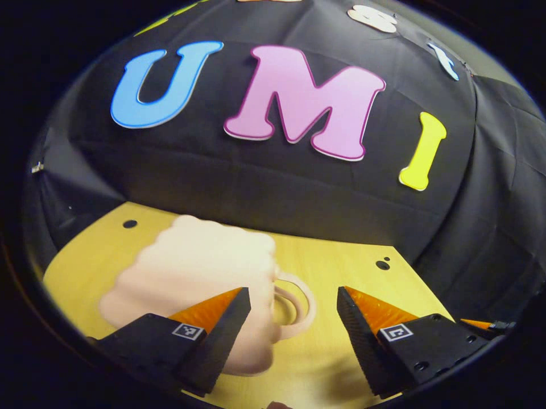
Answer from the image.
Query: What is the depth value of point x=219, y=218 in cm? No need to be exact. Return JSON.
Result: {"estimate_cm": 57}
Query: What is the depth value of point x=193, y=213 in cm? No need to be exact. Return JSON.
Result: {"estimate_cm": 57}
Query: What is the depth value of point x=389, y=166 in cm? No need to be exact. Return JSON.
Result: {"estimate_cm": 44}
